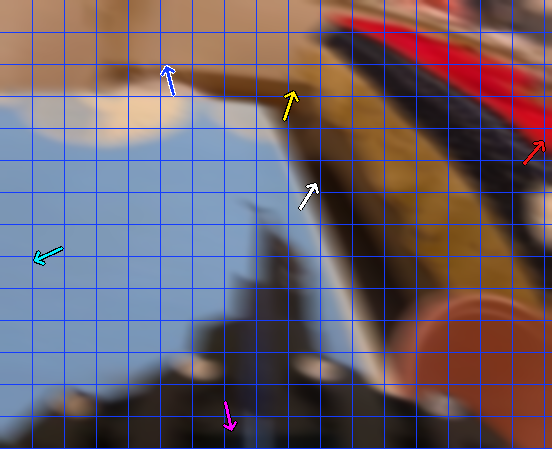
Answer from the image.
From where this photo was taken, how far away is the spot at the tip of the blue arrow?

It's 146 centimetres away.

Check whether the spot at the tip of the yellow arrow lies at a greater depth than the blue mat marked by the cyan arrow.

Yes

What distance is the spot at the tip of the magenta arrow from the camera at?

I'd say 7 centimetres.

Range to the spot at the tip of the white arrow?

I'd estimate 118 centimetres.

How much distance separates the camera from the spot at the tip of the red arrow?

The camera is 41 centimetres from the spot at the tip of the red arrow.

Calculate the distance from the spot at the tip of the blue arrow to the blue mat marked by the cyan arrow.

137 centimetres or so.

